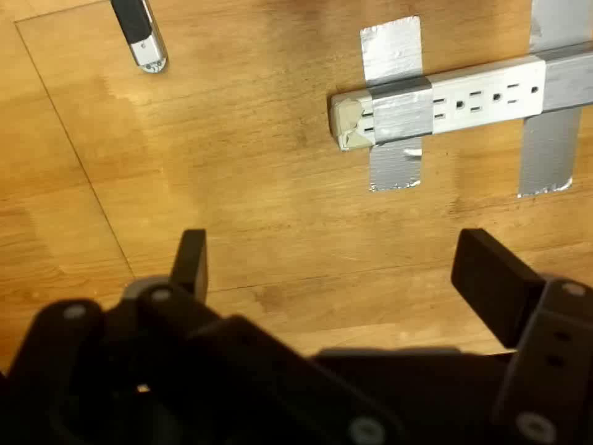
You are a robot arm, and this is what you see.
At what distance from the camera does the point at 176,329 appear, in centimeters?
Somewhere near 9.8 centimeters.
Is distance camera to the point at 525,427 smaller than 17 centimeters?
Yep
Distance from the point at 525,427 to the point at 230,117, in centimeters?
About 37.1 centimeters, straight-line.
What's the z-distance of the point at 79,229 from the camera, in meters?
It's about 0.464 meters away.
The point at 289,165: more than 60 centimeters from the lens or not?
Nope
